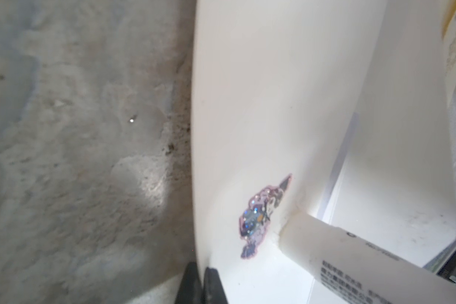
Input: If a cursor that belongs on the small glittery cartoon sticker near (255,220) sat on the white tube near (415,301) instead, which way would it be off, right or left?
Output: right
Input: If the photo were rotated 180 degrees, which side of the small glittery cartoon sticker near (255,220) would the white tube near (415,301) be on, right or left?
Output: left
